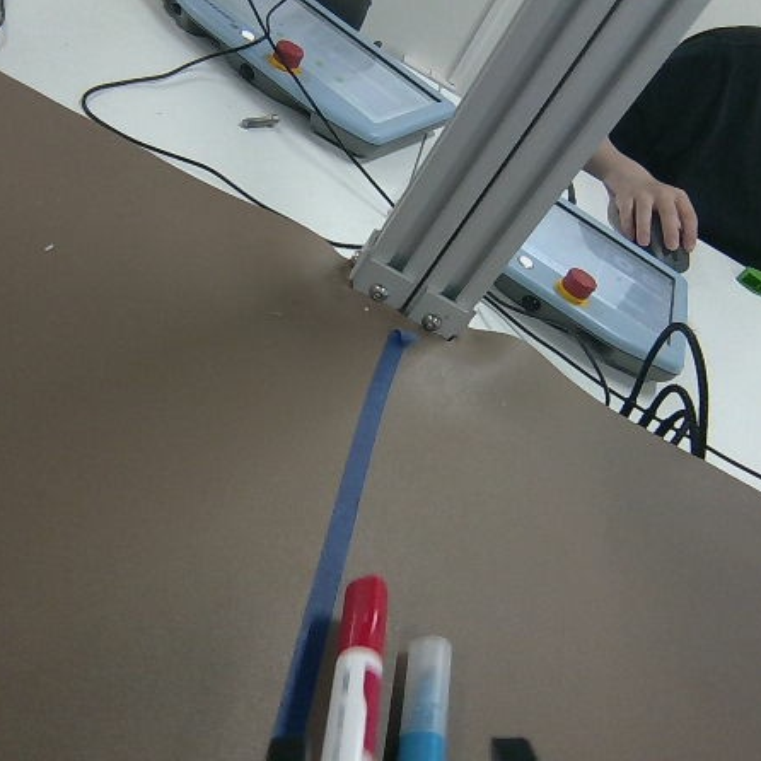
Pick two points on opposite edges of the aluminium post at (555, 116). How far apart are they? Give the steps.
Actual size ≈ 6.3 cm
Opposite edges: (485, 63), (596, 147)
Size in pixels = √((596 − 485)² + (147 − 63)²) = 139 px
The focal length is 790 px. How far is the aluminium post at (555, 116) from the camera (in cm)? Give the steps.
Depth = focal length × actual size / size in pixels = 790 × 6.3 / 139 = 35.8 cm
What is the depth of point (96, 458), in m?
0.285
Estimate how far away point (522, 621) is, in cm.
32.5
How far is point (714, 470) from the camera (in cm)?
48.3
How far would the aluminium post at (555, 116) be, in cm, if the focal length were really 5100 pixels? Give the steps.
Depth = focal length × actual size / size in pixels = 5100 × 6.3 / 139 = 231.2 cm
